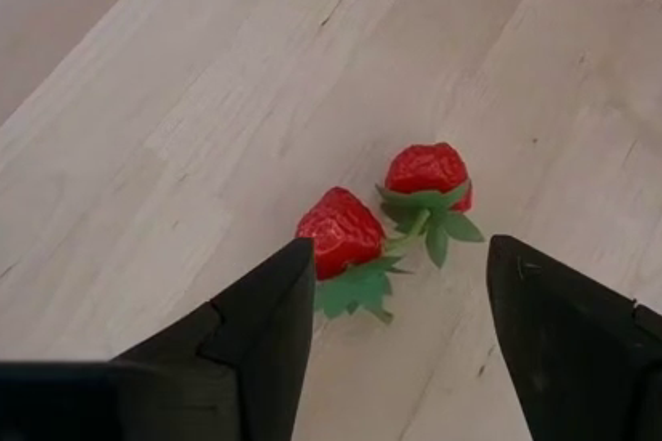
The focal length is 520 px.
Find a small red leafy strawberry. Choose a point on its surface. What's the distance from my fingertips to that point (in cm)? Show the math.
Where the fingertips would meet: at (389, 263), depth: about 11.0 cm
Small red leafy strawberry: at (427, 191), depth: about 17.7 cm
Ahead = object depth - fingertip depth = 17.7 - 11.0 = 6.7 cm
Right of the fingertips: about 1.9 cm
Down from the fingertips: about -1.3 cm
Straight-line distance = sqrt(ahead^2 + right^2 + down^2) = sqrt(6.7^2 + 1.9^2 + (-1.3)^2) = 7.1 cm
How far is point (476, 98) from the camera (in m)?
0.218
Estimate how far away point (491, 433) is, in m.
0.186
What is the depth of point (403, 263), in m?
0.196
